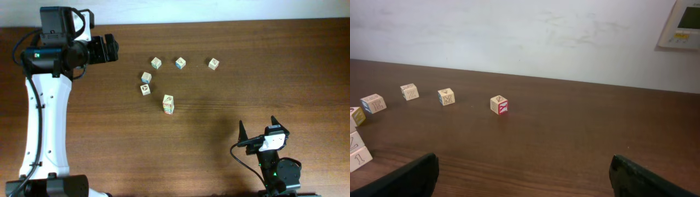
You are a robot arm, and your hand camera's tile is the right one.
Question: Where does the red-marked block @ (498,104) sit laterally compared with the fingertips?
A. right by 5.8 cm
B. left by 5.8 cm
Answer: B

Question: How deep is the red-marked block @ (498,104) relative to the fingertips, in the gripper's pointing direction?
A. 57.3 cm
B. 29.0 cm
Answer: B

